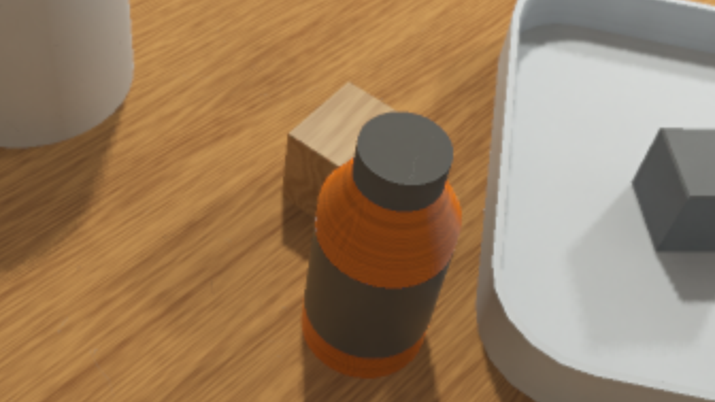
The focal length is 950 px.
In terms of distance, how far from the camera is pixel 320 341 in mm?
348

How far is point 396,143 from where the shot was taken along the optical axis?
290 mm

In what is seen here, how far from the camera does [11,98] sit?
378 millimetres

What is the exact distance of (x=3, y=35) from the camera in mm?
352

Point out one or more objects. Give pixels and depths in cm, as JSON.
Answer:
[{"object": "cube", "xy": [701, 190], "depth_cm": 37.7}, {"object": "bottle", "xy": [381, 247], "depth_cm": 29.6}]

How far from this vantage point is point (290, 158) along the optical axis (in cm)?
38.0

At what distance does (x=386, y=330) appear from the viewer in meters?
0.328

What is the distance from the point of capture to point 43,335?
34.9 cm
